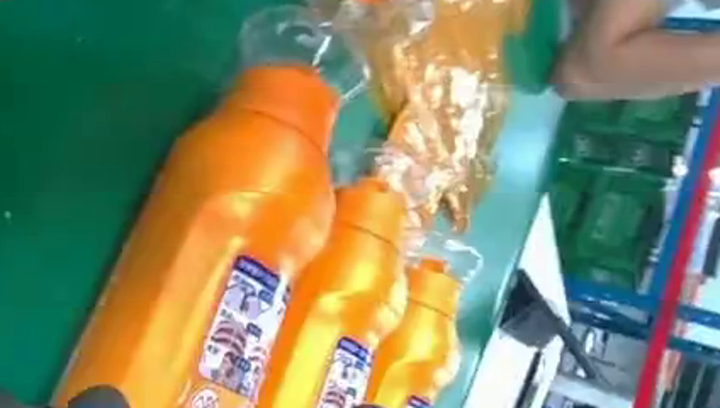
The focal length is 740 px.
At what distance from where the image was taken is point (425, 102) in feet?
1.821

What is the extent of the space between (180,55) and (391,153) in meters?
0.161

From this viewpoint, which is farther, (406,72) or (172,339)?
(406,72)

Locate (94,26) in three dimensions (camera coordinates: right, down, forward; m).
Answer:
(-0.100, -0.067, 0.266)

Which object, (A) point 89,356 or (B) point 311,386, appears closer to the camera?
(A) point 89,356

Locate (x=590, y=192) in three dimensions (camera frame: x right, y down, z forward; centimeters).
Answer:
(78.3, -3.2, 278.0)

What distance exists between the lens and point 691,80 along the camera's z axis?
0.808 metres

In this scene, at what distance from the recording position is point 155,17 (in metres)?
0.297

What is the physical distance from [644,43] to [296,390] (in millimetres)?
601

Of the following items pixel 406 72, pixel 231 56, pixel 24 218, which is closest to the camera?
pixel 24 218

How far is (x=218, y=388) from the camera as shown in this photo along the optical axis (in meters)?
0.269

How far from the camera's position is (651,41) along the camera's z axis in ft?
2.659

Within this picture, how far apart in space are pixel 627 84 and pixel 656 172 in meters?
2.123

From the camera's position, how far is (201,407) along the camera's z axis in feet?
0.864

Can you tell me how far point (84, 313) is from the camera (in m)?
0.292

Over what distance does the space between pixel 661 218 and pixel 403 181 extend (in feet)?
8.209

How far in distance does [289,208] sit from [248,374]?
0.223ft

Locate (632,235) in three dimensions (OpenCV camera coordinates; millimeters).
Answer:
(892, 113, 2678)

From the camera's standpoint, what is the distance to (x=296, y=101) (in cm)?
31.0

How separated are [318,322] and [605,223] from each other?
8.068ft

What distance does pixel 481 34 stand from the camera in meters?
0.638

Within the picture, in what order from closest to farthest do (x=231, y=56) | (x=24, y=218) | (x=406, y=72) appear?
(x=24, y=218), (x=231, y=56), (x=406, y=72)

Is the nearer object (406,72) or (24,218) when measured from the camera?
(24,218)
